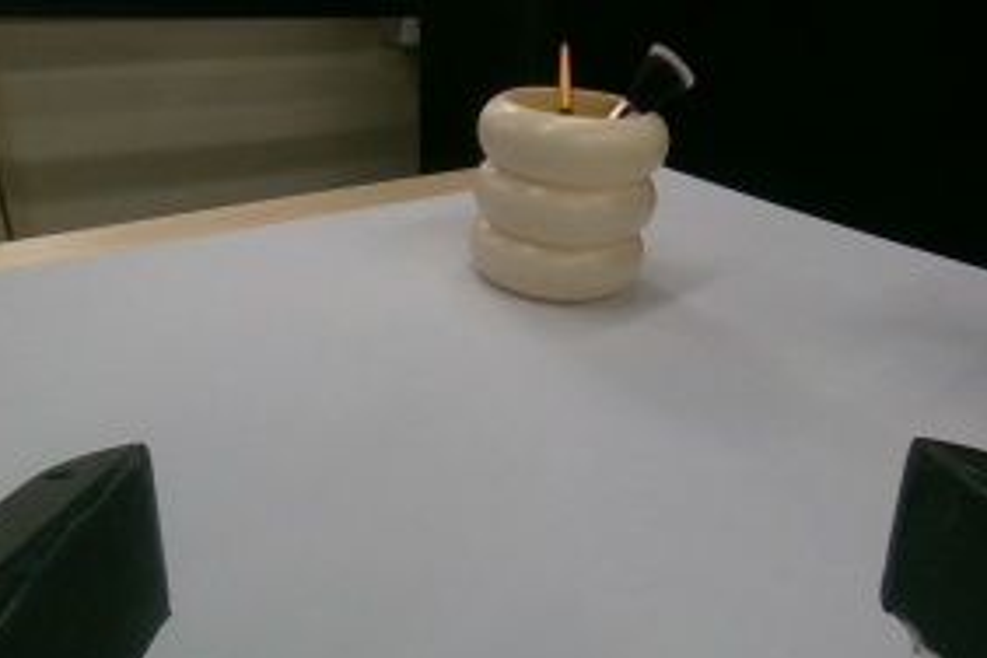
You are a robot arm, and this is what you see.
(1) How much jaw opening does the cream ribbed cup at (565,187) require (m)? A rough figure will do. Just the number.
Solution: 0.09
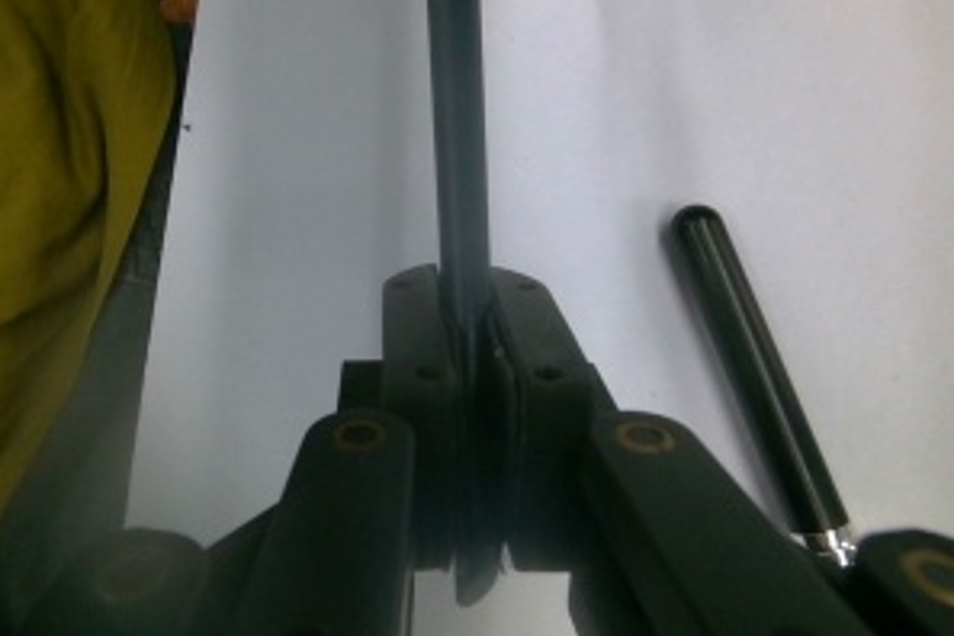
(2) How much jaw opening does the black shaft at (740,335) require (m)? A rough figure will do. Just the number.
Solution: 0.01
